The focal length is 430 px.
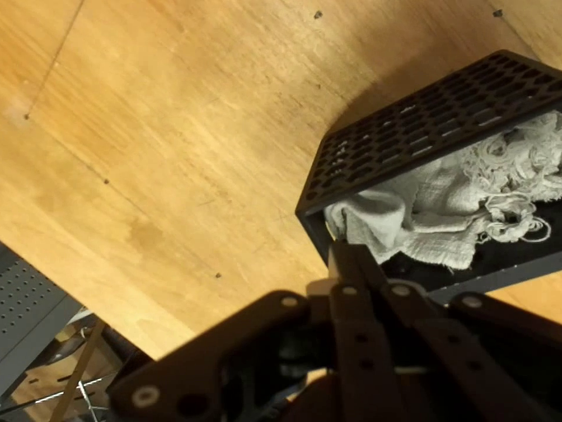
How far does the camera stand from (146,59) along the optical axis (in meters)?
0.335

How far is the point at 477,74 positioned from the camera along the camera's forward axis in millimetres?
264

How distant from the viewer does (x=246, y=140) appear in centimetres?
34.9

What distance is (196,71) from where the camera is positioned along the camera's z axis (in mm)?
332

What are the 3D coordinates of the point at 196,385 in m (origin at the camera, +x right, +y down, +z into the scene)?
(-0.017, 0.036, 0.088)

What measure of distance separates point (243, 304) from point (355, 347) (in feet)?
1.119

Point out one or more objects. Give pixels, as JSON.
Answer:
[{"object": "crumpled pale grey cloth", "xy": [439, 206]}]

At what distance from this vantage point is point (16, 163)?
0.402 m

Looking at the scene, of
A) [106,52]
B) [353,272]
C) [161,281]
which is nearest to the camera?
[353,272]

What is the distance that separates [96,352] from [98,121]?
154.5cm

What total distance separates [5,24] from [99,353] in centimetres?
158.1

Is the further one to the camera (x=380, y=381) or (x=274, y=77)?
(x=274, y=77)

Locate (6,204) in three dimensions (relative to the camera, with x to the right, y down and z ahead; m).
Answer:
(-0.276, -0.006, 0.426)

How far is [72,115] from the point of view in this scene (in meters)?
0.369

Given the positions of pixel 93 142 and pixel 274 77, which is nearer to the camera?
pixel 274 77

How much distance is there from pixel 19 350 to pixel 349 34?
3.343 ft

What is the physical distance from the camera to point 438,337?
0.320ft

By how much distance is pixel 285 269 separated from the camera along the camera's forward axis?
397 mm
